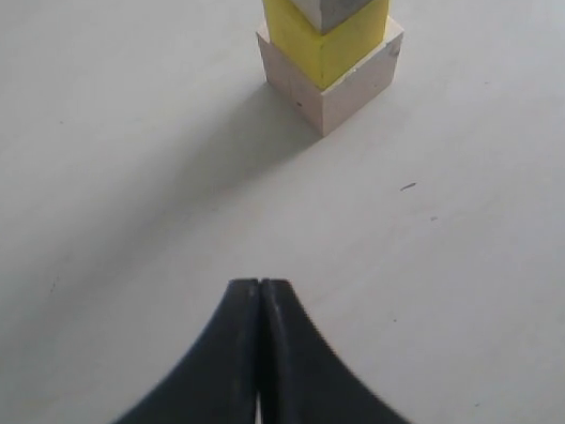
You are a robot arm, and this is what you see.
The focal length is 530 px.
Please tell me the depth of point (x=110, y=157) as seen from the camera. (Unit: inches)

around 18.3 inches

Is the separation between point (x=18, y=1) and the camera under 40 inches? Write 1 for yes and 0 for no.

1

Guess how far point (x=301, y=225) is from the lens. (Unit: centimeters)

around 43.6 centimeters

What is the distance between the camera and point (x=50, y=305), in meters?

around 0.435 meters

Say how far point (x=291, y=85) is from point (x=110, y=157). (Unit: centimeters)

around 17.5 centimeters

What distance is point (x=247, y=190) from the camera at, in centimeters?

around 44.7 centimeters

